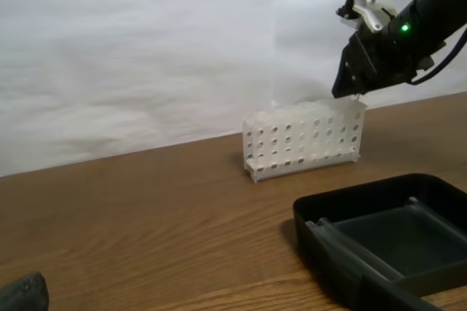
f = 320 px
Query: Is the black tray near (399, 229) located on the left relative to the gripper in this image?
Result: nope
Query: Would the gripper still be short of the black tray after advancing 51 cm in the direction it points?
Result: nope
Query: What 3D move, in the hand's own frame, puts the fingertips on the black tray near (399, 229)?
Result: right by 21.4 cm / down by 14.0 cm / forward by 23.7 cm
